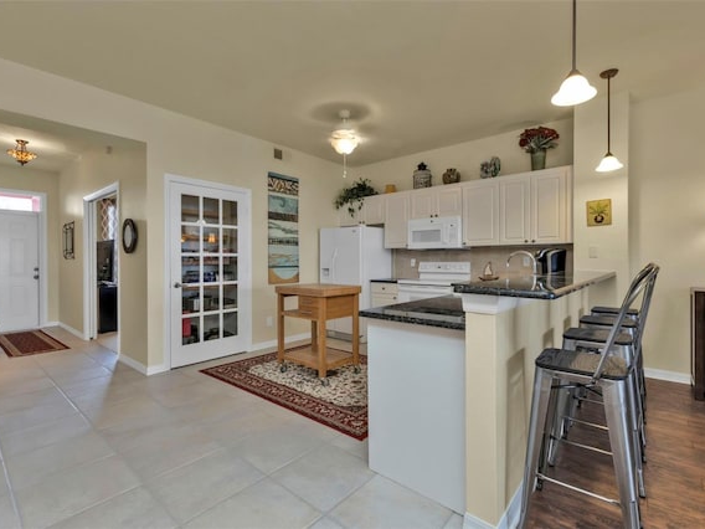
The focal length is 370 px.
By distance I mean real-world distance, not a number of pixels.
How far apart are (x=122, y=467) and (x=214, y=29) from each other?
272 centimetres

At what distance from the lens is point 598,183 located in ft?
11.0

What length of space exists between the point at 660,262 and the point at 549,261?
126cm

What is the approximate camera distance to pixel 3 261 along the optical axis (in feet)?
19.5

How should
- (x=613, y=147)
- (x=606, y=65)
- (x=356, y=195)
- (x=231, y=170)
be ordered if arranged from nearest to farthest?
1. (x=606, y=65)
2. (x=613, y=147)
3. (x=231, y=170)
4. (x=356, y=195)

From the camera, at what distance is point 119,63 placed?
2.86 metres

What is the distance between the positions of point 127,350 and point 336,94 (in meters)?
3.47

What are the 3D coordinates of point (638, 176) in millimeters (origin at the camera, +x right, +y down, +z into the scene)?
(2754, -842, 3446)

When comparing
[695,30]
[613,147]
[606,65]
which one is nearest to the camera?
[695,30]

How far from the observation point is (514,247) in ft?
14.0

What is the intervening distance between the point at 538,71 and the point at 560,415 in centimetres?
257

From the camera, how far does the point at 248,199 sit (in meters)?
4.49

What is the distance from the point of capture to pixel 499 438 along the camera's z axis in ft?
4.77

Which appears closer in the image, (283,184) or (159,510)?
(159,510)

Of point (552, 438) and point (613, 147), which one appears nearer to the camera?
point (552, 438)

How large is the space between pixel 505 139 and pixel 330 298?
2.85 meters

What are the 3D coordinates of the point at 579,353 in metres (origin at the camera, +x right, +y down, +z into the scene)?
(1.04, 0.41, 1.65)

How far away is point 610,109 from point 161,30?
147 inches

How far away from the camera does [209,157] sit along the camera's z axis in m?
4.12

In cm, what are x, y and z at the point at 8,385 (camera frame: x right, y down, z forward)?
(-310, 109, 337)

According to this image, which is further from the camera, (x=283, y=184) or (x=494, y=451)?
(x=283, y=184)

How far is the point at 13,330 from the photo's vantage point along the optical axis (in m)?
5.97

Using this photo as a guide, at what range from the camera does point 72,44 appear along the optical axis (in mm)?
2618
